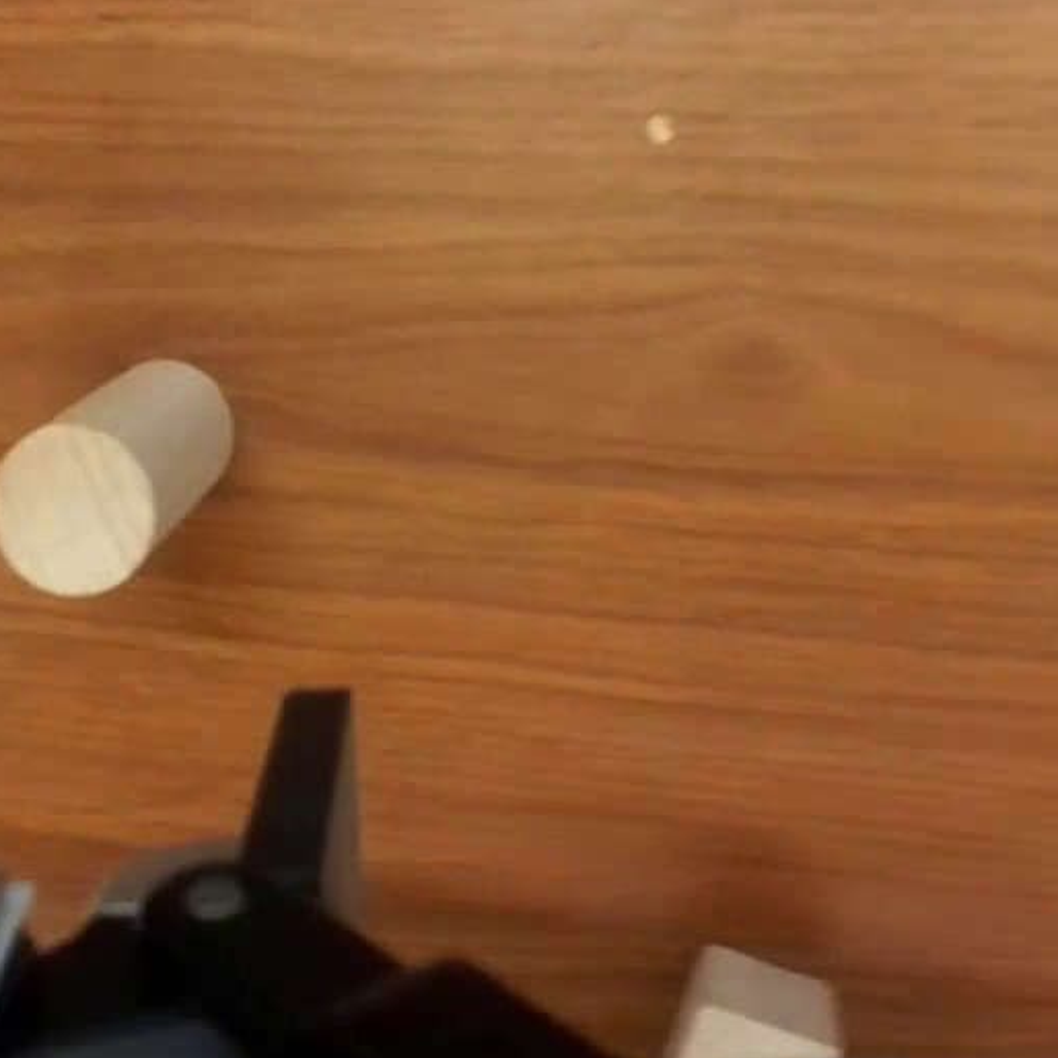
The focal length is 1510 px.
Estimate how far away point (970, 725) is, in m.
0.316
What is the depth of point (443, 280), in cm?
31.9
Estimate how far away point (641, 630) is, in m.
0.324
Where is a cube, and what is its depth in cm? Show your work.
Position in the image: (756, 1017)
Edges: (674, 1023), (834, 994)
Apparent size = sqrt((834 - 674)^2 + (1023 - 994)^2) = 163 px
Physical size ≈ 3.5 cm
Distance = focal length * physical size / apparent size = 1510 * 3.5 / 163 = 32.4 cm
